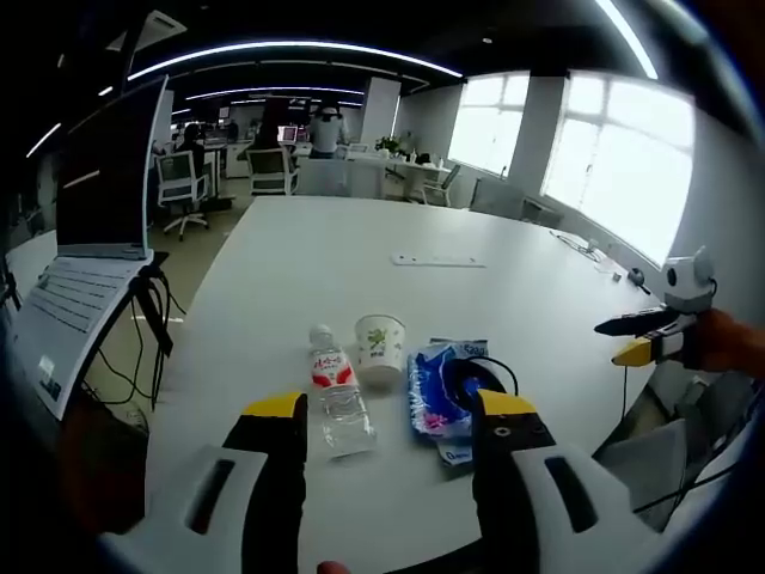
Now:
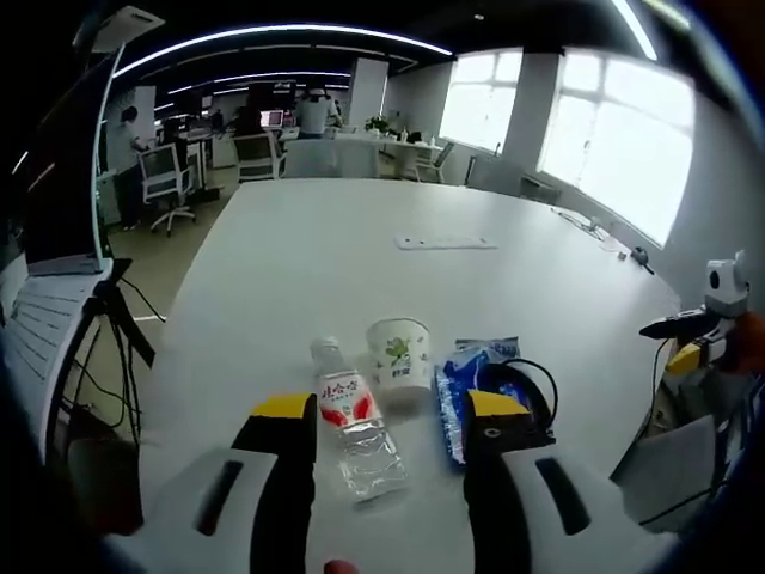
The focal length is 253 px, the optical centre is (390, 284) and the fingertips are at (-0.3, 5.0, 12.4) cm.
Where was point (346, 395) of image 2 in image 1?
[332, 366]
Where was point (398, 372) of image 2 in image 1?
[375, 354]
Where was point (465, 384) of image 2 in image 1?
[433, 373]
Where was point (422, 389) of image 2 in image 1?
[393, 369]
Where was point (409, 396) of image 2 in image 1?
[384, 377]
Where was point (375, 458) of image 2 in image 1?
[352, 422]
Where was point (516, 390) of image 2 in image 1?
[480, 383]
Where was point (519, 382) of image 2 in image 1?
[483, 376]
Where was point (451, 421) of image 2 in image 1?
[417, 402]
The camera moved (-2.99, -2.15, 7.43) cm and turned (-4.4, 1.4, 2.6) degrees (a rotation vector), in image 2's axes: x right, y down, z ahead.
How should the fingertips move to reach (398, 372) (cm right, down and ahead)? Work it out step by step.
In image 1: (375, 354)
Lens distortion: small
Corrected for the turn = (375, 354) rotated by (4.4, -1.4, -2.6) degrees = (372, 334)
Disparity in y = 334 − 372 = -38 px
Pixels from centre = 334 − 284 = 50 px
Depth = (focal length × move down − pixels from centre × move ahead) ÷ disparity = (253 × (-2.15) − 50 × 7.43) ÷ (-38) = (-543.95 − 371.5) ÷ (-38) = -915.45 ÷ (-38) = 24.1 cm
Right of the camera ≈ 0.9 cm
Down from the camera ≈ 8.7 cm
From the fingertips = (right, down, depth) − fingertips = (0.9, 8.7, 24.1) − (-0.3, 5.0, 12.4) = (1.2, 3.7, 11.7) cm
Between the fingers? no
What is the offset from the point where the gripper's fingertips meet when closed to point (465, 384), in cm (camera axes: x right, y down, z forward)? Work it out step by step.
In image 1: (433, 373)
Lens distortion: too large to triangulate
Estimated depth ≈ 26.0 cm
Right of the camera ≈ 8.5 cm
Down from the camera ≈ 11.2 cm
From the fingertips = (right, down, depth) − fingertips = (8.5, 11.2, 26.0) − (-0.3, 5.0, 12.4) = (8.8, 6.2, 13.6) cm
Between the fingers? no
